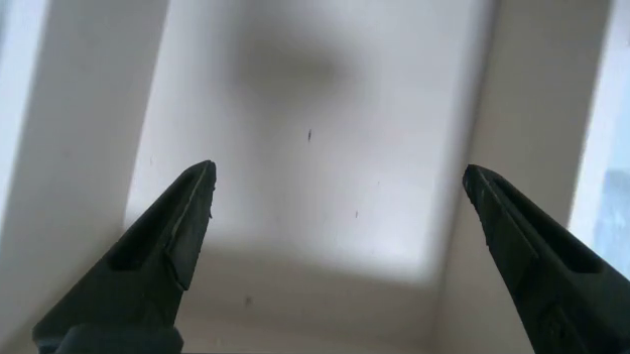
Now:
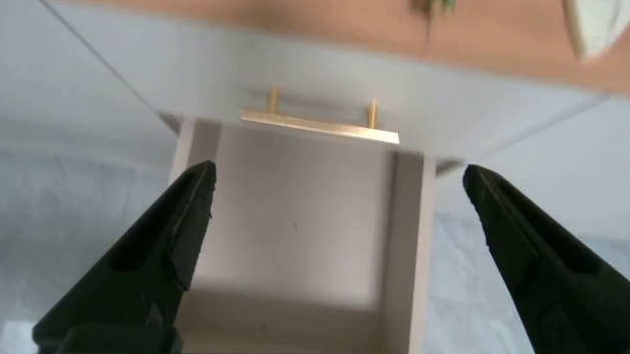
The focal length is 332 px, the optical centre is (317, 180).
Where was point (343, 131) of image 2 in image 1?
out of view
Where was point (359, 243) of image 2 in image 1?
[406, 175]
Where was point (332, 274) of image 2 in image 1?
[358, 223]
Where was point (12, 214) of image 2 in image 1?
out of view
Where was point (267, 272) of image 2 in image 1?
[251, 213]
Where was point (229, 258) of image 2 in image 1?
hidden
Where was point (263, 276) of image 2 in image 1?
[244, 220]
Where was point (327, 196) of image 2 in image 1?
[358, 92]
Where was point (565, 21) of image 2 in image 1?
out of view
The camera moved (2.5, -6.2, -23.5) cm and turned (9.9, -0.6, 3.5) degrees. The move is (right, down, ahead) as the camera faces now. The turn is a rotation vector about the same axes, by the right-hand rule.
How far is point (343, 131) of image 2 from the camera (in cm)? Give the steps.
Match in image 1: out of view, so can't triangulate
Depth by eye ~ 32.3 cm
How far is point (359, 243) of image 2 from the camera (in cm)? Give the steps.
Match in image 1: (406, 175)
Lens distortion: small
With the camera's turn undone = (406, 175) rotated by (-9.9, 0.6, -3.5) degrees = (412, 227)
Shift in x = 412 - 359 = 53 px
Pixels from centre = 412 - 317 = 95 px
Depth = (focal length * move right - pixels from centre * move ahead) / shift = (332 * 2.5 - 95 * (-23.5)) / 53 = (830 - (-2232.5)) / 53 = 3062.5 / 53 = 57.8 cm
